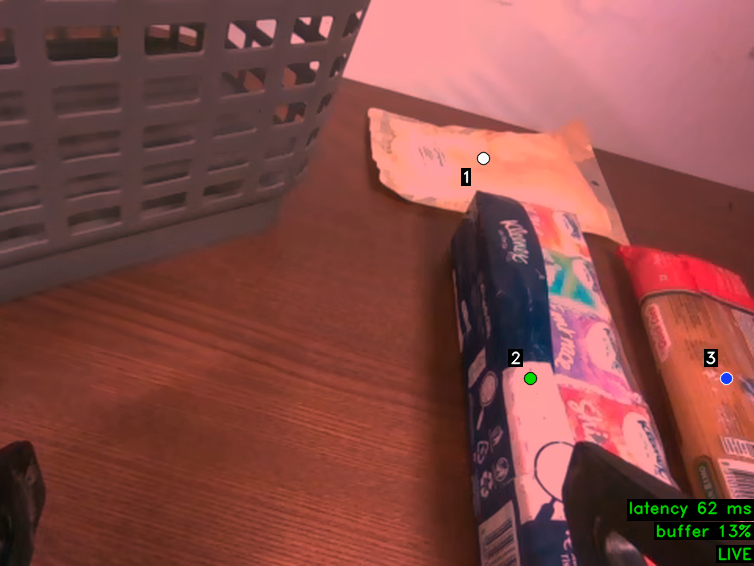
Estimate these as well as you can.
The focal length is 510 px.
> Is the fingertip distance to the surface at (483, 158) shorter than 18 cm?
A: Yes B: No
B
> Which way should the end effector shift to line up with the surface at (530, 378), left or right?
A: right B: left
A
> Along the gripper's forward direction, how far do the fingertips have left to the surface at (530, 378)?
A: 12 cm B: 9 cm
A
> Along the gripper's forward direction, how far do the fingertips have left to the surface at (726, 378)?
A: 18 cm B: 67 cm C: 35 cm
A
